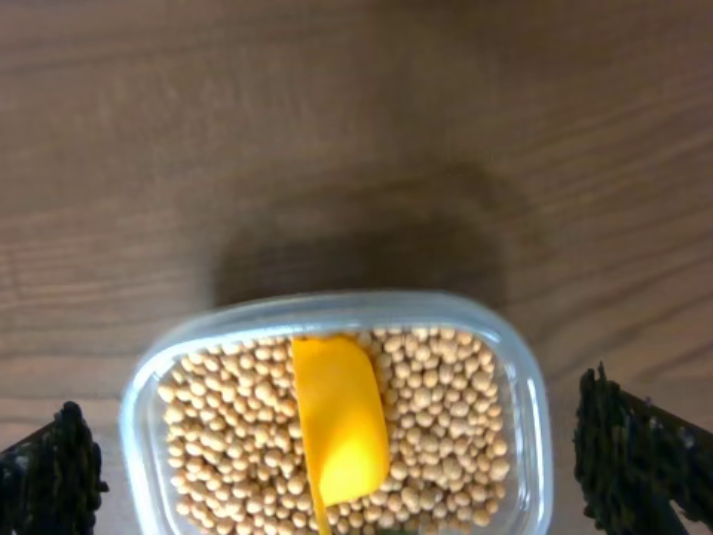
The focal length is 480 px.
I need the approach-axis distance from the fingertips to the bowl located at x=355, y=311.
=> Projected onto the approach axis, the distance from the fingertips to the bowl located at x=355, y=311 comes to 81 millimeters.
The yellow scoop located at x=334, y=381 — how far ahead of the fingertips along the approach axis?
=> Projected onto the approach axis, the distance from the fingertips to the yellow scoop located at x=334, y=381 comes to 78 millimeters.
Estimate how far the yellow scoop located at x=334, y=381 sits to the left or right of the gripper tips.
=> The side-to-side move that centers the gripper on the yellow scoop located at x=334, y=381 is 6 millimeters right.
Please report the left/right offset of the bowl located at x=355, y=311 from the gripper.
=> Lining my fingers up with the bowl located at x=355, y=311 takes a sideways move of 13 millimeters right.
